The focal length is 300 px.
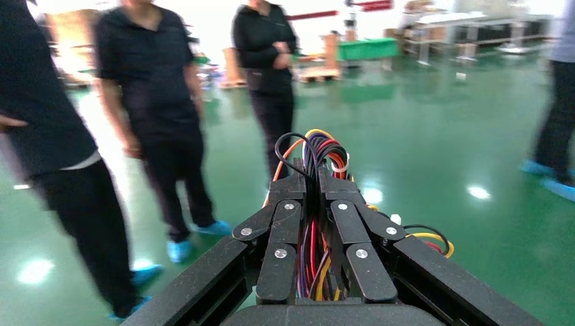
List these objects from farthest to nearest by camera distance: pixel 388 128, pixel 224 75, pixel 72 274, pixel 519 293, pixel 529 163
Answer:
pixel 224 75 → pixel 388 128 → pixel 529 163 → pixel 72 274 → pixel 519 293

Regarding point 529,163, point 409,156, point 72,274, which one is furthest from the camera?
point 409,156

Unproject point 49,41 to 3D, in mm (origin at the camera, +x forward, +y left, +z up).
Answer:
(1013, 829, 430)

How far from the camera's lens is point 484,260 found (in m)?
1.659

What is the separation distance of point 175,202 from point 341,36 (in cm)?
601.4

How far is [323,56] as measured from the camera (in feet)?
21.364

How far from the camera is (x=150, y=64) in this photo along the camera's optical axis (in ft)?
4.567

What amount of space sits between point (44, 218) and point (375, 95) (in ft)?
15.149

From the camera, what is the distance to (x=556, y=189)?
2119mm

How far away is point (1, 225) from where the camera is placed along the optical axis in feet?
7.912

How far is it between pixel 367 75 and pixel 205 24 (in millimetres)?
3633

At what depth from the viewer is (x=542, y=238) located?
5.810ft

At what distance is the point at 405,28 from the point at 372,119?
157.03 inches

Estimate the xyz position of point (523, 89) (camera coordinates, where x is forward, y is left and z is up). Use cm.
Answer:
(451.7, -360.4, 118.6)

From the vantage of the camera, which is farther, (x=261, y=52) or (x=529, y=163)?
(x=529, y=163)

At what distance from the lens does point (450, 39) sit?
6586mm

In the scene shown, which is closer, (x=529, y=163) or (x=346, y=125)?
(x=529, y=163)

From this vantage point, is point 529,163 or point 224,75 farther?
point 224,75

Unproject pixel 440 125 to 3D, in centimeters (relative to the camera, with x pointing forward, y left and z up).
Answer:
(352.6, -180.7, 49.0)

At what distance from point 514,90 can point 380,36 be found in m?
3.132

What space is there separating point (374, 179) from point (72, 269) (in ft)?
7.526

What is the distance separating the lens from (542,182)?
228.8 centimetres

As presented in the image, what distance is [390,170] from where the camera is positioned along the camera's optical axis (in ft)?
8.725
